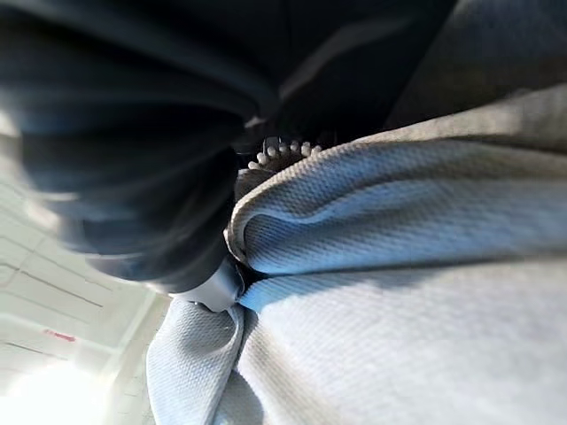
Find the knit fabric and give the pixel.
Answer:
[398,266]

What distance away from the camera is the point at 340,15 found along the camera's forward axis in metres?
0.050

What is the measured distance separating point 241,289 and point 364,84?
7.6 centimetres

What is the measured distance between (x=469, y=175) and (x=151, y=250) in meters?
0.086

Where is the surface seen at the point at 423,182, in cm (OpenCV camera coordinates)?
(4.4, -1.2, 8.0)

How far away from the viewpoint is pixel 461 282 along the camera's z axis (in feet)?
0.244

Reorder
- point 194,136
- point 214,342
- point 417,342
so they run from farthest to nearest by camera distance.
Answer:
point 214,342, point 417,342, point 194,136

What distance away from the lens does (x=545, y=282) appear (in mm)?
64

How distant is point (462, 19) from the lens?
3.24 inches

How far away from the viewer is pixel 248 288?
0.334 feet

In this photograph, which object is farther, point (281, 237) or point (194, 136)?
point (281, 237)

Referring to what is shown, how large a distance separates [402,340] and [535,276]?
35mm

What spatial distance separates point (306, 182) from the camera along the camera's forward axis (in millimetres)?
83

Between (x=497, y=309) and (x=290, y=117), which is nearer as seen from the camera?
(x=497, y=309)

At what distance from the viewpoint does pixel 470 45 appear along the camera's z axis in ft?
0.277

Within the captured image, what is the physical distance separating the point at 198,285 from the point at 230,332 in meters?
0.027

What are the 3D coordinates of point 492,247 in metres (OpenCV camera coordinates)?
(0.057, 0.005, 0.072)

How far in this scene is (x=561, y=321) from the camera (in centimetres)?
6.0
